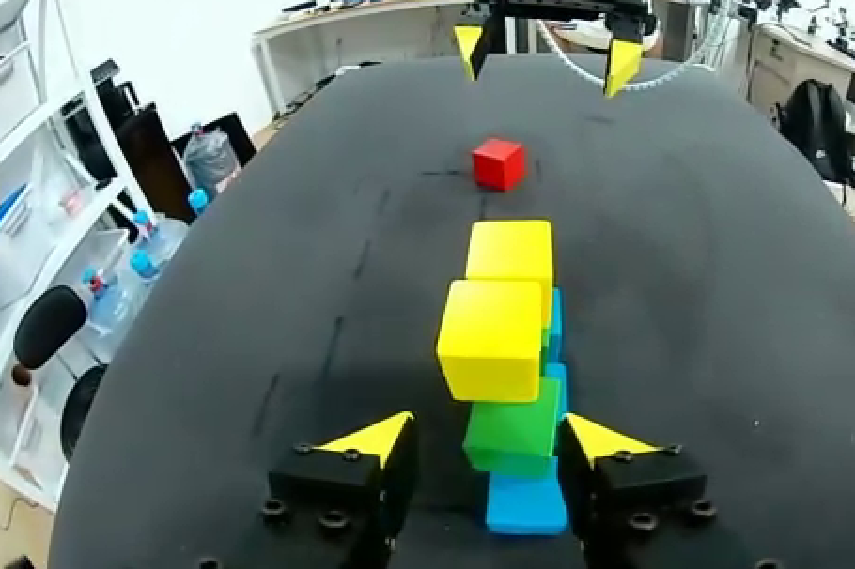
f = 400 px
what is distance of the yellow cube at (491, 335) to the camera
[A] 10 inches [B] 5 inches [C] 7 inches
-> B
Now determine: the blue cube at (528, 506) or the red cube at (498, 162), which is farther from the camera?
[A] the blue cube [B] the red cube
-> B
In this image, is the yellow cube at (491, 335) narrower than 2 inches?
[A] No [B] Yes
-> B
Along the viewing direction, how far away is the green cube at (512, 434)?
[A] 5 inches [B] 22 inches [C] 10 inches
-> A
